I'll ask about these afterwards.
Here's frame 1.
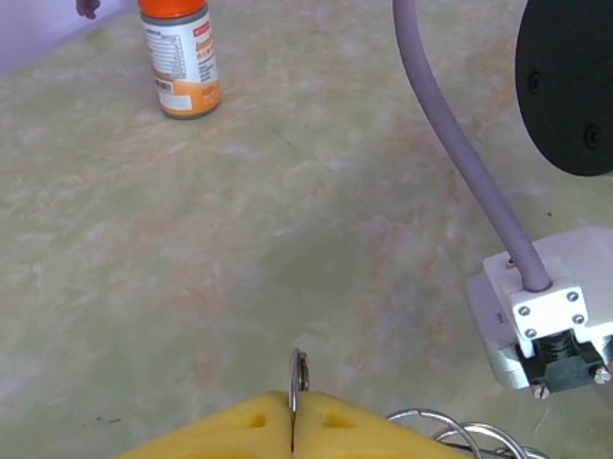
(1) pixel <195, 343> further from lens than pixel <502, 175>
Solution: no
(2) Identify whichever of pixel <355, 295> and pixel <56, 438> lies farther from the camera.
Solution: pixel <355, 295>
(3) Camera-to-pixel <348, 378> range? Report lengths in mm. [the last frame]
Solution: 289 millimeters
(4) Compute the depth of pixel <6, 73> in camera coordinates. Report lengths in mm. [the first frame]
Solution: 541 millimeters
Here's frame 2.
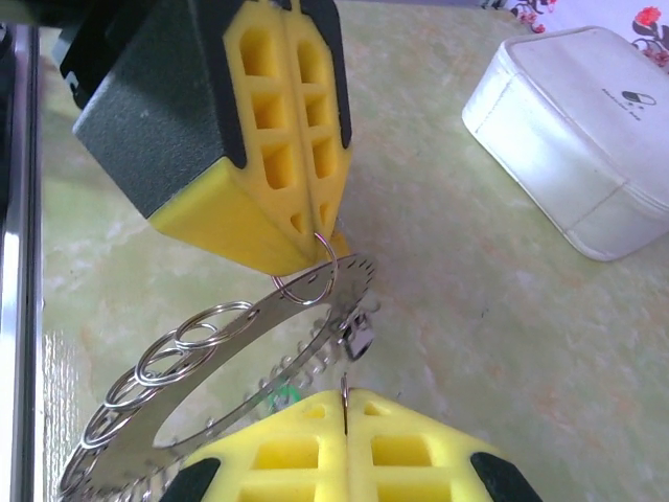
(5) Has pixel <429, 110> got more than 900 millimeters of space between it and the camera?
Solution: no
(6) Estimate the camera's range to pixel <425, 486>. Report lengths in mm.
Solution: 58 millimeters
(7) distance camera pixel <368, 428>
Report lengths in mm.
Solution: 72 millimeters
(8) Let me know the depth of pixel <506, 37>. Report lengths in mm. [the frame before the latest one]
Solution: 560 millimeters
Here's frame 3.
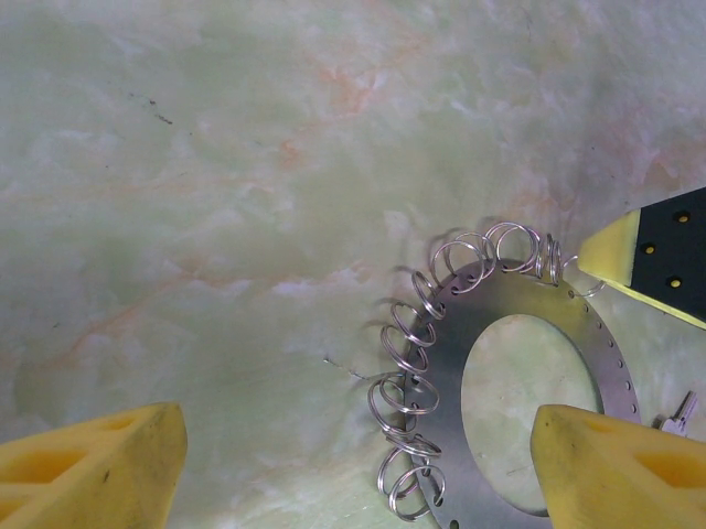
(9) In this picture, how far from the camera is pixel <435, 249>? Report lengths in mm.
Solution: 202 millimeters
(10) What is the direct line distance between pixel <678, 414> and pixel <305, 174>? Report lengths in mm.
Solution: 243 millimeters
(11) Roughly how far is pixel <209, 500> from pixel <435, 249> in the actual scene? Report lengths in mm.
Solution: 134 millimeters
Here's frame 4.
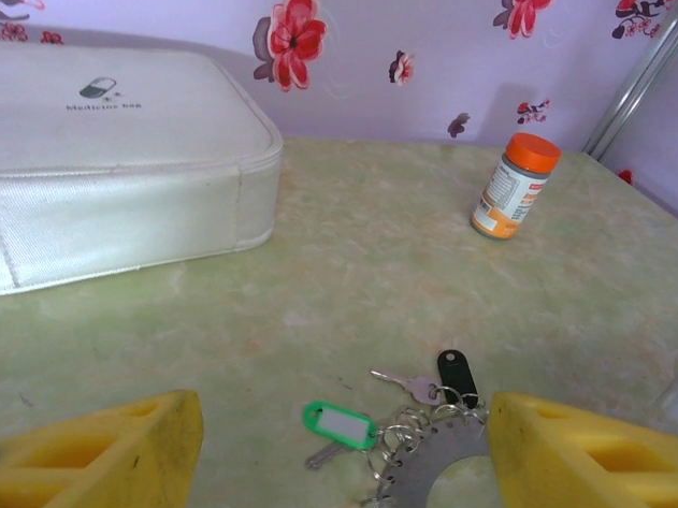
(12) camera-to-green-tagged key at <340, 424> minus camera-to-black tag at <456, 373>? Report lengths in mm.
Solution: -48 millimeters
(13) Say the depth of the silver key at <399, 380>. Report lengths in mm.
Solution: 305 millimeters
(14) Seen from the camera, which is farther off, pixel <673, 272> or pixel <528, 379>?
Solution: pixel <673, 272>
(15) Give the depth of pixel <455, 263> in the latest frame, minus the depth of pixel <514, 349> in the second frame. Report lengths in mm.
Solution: 80 millimeters
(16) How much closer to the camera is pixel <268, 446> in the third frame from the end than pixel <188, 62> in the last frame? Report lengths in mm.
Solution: 354 millimeters
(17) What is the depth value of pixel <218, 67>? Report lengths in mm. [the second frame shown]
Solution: 78 millimeters
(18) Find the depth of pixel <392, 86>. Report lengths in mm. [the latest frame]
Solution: 592 millimeters
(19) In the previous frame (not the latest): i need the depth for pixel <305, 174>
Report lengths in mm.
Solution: 184 millimeters
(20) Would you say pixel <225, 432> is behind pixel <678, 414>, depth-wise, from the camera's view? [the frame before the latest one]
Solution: no
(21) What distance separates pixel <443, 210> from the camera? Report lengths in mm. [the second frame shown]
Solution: 414 millimeters
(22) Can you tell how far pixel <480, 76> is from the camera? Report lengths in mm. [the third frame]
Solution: 253 millimeters
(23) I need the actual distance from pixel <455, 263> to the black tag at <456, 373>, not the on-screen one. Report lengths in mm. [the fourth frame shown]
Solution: 140 millimeters
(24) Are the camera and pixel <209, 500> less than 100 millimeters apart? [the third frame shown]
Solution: no
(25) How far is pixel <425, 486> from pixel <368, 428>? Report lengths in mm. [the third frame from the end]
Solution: 16 millimeters
